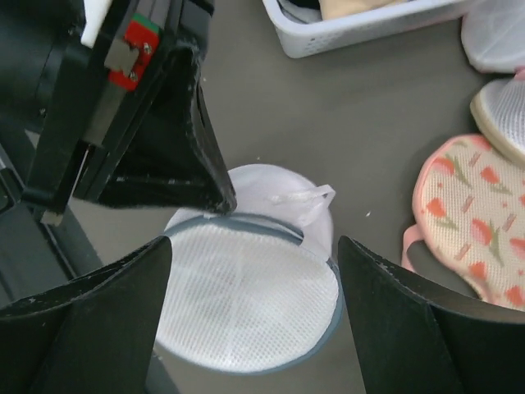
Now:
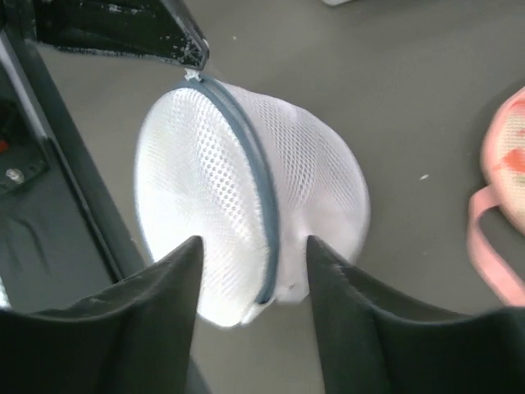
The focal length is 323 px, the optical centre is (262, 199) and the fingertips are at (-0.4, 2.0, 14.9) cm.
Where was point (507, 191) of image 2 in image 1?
[429, 230]
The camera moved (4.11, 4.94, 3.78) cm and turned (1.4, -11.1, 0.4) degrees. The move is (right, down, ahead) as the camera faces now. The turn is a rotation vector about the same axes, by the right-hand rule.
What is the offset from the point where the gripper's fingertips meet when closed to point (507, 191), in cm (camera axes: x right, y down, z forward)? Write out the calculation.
Same point in image 1: (429, 230)
Lens distortion: small
Corrected for the turn = (429, 230) rotated by (-1.4, 11.1, -0.4) degrees = (519, 241)
Shift in y = 241 - 191 = 50 px
Pixels from centre = 241 - 199 = 42 px
Depth = (focal length * move down - pixels from centre * move ahead) / shift = (323 * 4.94 - 42 * 3.78) / 50 = (1595.62 - 158.76) / 50 = 1436.86 / 50 = 28.7 cm
Right of the camera: about 22.1 cm
Down from the camera: about -0.7 cm
From the fingertips = (right, down, depth) - fingertips = (22.1, -0.7, 28.7) - (-0.4, 2.0, 14.9) = (22.5, -2.7, 13.8) cm
Is that point where the fingertips would close? no
